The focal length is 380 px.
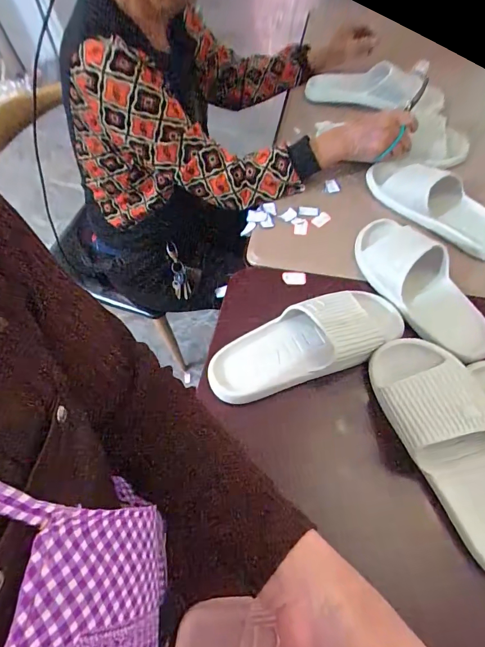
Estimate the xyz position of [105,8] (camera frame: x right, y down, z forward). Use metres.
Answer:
(-0.245, -0.563, 0.687)

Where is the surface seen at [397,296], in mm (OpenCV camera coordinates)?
(229, -39, 567)

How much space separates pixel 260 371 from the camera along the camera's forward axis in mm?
522

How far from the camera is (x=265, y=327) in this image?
0.56 m

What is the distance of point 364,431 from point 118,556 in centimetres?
37.3

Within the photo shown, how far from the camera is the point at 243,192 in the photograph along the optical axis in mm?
698

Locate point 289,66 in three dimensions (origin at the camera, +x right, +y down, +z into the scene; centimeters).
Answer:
(11.1, -60.6, 90.8)

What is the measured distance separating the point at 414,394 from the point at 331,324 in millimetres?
137

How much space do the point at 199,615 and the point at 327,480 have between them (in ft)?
0.71

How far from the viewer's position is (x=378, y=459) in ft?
1.60

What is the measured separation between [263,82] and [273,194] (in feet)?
1.32

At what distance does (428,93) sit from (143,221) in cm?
63.5

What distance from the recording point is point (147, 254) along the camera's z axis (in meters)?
0.90

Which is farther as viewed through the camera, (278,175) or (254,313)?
(278,175)

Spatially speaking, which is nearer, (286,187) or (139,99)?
(139,99)

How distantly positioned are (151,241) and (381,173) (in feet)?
1.64

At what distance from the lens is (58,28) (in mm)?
937

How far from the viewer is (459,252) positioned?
2.065ft

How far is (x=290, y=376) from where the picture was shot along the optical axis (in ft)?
1.71

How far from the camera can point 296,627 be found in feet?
0.71

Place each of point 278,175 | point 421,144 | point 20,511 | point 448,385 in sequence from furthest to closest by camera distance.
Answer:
point 421,144 > point 278,175 > point 448,385 > point 20,511

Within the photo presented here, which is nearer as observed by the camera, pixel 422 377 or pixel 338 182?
pixel 422 377

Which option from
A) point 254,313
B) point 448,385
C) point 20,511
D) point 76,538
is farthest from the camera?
point 254,313
